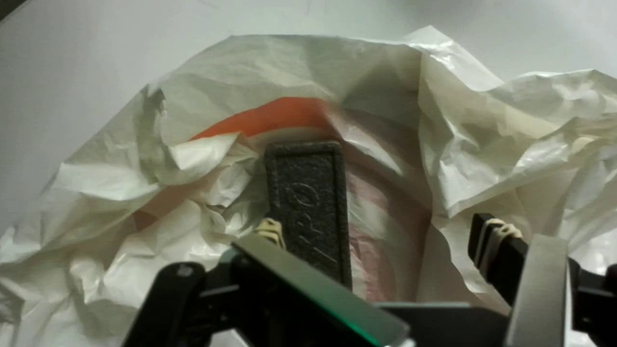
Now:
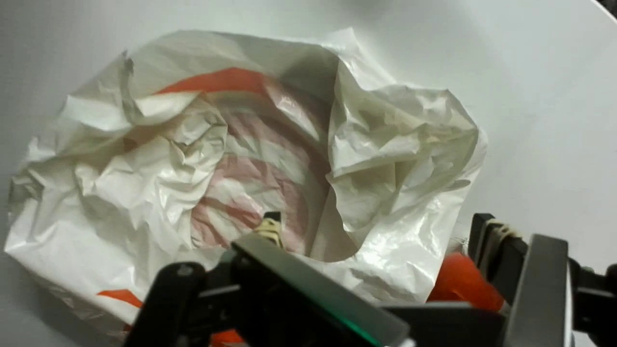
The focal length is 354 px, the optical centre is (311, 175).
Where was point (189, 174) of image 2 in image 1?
hidden
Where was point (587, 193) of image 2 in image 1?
out of view
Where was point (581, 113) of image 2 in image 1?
out of view
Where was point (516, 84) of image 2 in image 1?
out of view
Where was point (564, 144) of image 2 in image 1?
out of view
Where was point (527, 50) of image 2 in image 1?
out of view
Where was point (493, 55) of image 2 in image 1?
out of view
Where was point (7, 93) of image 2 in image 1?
out of view
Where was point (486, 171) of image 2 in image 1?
out of view
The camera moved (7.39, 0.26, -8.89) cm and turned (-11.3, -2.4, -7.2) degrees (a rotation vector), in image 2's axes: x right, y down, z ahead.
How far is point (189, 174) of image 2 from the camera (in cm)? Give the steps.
In image 1: hidden, so can't triangulate
Estimated depth ≈ 33.7 cm
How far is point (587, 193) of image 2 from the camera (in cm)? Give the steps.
In image 1: out of view, so can't triangulate
Estimated depth ≈ 32.5 cm
